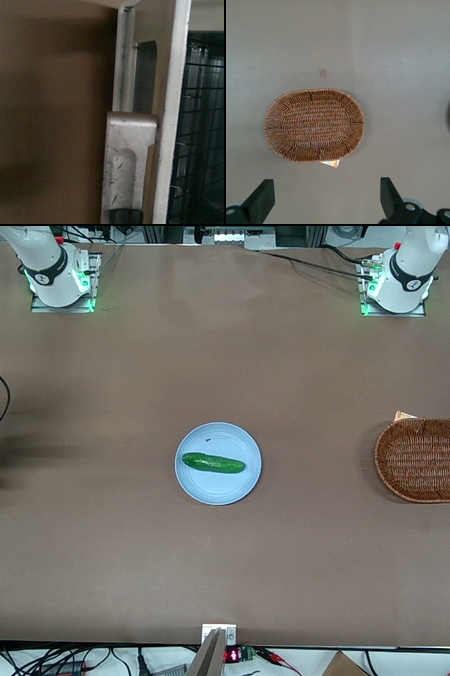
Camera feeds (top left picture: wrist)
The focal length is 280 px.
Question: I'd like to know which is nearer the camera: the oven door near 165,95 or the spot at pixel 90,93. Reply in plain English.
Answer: Of the oven door near 165,95 and the spot at pixel 90,93, nearest the camera position is the oven door near 165,95.

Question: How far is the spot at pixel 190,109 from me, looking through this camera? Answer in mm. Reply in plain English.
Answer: From the lens, the spot at pixel 190,109 is about 354 mm away.

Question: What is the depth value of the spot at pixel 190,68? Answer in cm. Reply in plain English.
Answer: The distance between the lens and the spot at pixel 190,68 is 33.3 cm.

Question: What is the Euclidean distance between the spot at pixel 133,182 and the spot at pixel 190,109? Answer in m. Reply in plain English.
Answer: The straight-line distance between the spot at pixel 133,182 and the spot at pixel 190,109 is 0.228 m.

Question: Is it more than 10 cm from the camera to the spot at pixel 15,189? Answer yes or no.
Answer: yes

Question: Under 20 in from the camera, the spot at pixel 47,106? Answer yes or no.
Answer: yes

